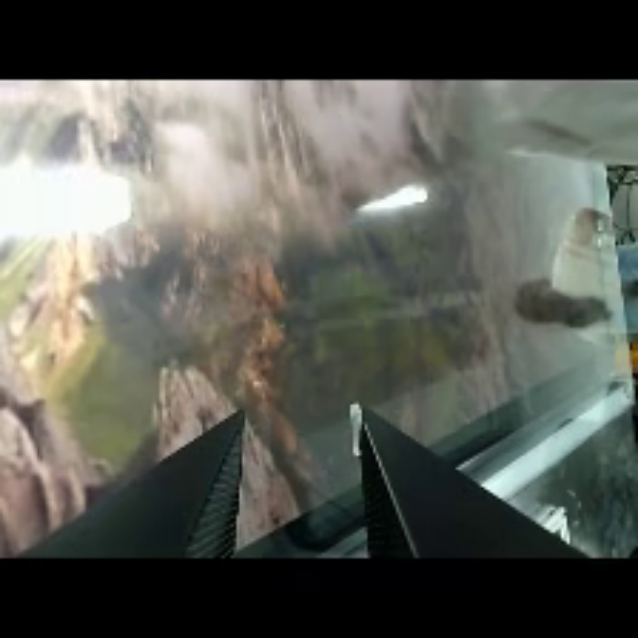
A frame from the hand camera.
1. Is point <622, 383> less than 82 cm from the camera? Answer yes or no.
No.
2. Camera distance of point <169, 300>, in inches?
Approx. 19.8 in.
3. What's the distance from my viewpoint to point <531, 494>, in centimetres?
Approx. 89.8 cm.
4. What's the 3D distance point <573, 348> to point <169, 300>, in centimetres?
Approx. 71.4 cm.
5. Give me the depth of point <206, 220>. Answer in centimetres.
Approx. 53.2 cm.
